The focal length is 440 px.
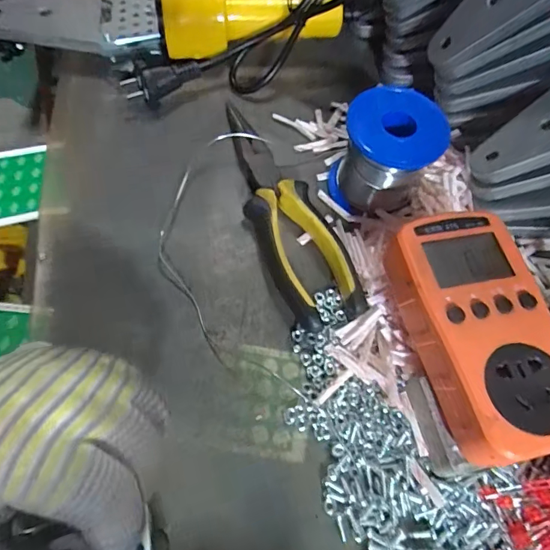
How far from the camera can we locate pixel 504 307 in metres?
0.216

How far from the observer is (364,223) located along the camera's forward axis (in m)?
0.297

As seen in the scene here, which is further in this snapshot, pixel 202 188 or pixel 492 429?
pixel 202 188

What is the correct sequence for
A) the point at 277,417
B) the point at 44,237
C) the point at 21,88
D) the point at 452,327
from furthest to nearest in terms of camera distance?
the point at 21,88
the point at 44,237
the point at 277,417
the point at 452,327

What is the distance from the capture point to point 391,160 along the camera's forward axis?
262 mm

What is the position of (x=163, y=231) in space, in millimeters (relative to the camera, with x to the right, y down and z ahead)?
(-72, -28, 285)

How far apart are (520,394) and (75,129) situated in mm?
320

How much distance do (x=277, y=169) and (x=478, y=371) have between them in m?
0.188

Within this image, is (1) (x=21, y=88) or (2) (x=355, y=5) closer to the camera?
(2) (x=355, y=5)

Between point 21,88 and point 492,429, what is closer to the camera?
point 492,429

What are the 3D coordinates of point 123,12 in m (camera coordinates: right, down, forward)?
(-0.115, -0.198, 0.332)

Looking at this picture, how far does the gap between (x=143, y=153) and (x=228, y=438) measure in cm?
20.0

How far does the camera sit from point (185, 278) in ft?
0.912

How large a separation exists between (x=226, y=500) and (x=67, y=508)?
9.8cm

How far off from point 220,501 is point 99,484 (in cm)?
9.2

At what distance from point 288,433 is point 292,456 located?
0.039 ft

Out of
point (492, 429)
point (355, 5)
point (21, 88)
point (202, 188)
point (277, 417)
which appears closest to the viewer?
point (492, 429)

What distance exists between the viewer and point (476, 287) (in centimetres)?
21.9

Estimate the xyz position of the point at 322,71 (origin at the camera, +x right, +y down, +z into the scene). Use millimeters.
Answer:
(40, -171, 369)

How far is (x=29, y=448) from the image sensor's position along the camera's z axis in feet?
0.474

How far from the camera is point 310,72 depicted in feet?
1.197

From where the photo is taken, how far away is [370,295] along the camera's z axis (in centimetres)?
26.7

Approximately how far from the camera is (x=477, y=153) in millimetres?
293
